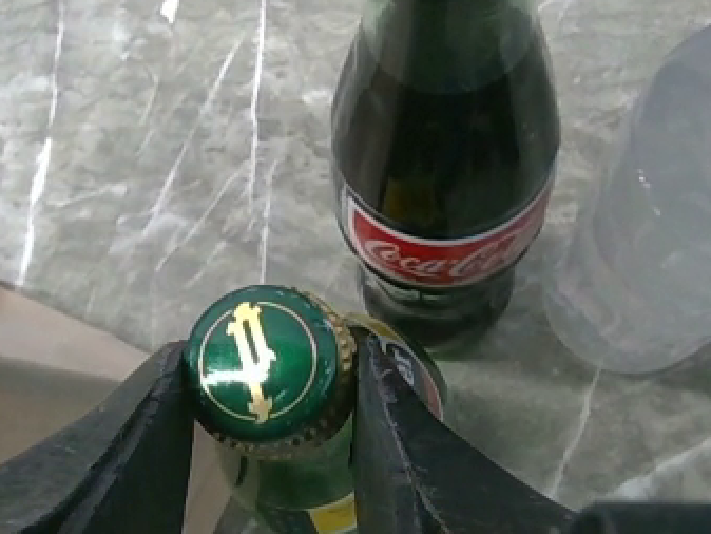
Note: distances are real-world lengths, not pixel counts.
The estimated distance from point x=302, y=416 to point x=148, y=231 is 24.5 centimeters.
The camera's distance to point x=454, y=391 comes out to 33.2 centimeters.
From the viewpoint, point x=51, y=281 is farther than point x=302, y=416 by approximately 22.4 centimeters.
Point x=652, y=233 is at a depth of 20.9 centimeters.
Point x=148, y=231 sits 36.1 centimeters from the camera.
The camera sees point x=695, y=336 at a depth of 26.4 centimeters.
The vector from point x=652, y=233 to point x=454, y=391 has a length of 14.0 centimeters.
